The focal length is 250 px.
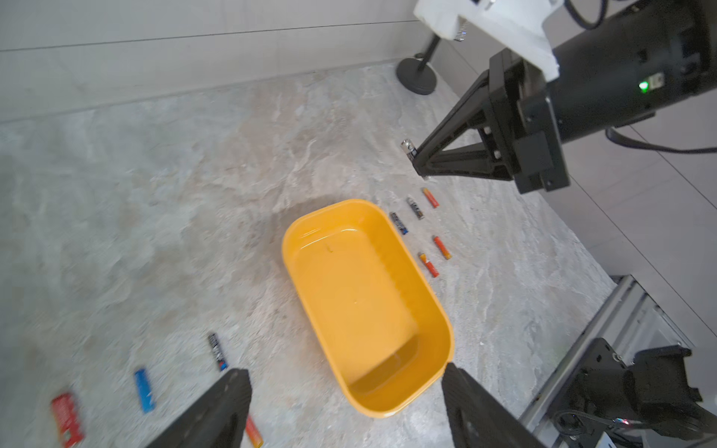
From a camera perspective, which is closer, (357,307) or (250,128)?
(357,307)

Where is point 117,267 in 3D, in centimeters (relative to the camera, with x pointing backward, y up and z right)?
(-30.7, -4.0, -28.6)

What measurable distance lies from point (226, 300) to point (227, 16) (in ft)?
1.47

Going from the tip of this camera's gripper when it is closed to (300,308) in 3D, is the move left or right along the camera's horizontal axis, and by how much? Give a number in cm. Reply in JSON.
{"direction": "left", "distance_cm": 6.8}

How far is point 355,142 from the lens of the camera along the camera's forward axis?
49.4cm

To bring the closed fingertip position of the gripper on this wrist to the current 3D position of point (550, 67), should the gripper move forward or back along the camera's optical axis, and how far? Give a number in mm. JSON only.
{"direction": "forward", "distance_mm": 42}

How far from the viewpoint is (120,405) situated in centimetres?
26.1

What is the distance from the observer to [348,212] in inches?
15.52

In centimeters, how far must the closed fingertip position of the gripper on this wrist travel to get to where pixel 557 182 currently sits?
16.3

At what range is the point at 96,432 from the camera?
0.25 m

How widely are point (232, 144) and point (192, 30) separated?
0.630 feet

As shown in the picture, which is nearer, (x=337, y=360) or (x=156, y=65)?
(x=337, y=360)

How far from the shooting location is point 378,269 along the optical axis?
0.40 meters

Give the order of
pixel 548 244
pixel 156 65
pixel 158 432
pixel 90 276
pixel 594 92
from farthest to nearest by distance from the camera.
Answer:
pixel 548 244, pixel 156 65, pixel 90 276, pixel 158 432, pixel 594 92

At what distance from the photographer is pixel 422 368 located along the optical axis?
13.09 inches

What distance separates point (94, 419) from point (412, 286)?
14.97 inches

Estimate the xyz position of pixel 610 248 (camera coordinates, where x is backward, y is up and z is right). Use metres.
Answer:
(-0.588, -0.036, 0.610)

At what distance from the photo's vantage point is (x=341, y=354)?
0.33m

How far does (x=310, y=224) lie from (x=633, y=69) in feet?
1.03

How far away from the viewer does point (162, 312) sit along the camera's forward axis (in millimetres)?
302

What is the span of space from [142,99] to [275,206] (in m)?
0.27

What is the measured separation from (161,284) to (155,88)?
0.32 meters

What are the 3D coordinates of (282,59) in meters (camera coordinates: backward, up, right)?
(-0.529, 0.340, -0.142)

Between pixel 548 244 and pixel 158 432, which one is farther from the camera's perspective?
pixel 548 244

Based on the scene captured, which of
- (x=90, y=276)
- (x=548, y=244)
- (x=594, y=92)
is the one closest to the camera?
(x=594, y=92)

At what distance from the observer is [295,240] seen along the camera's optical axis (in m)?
0.36

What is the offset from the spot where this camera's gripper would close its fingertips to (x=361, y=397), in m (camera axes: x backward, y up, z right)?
(-0.221, -0.145, 0.014)
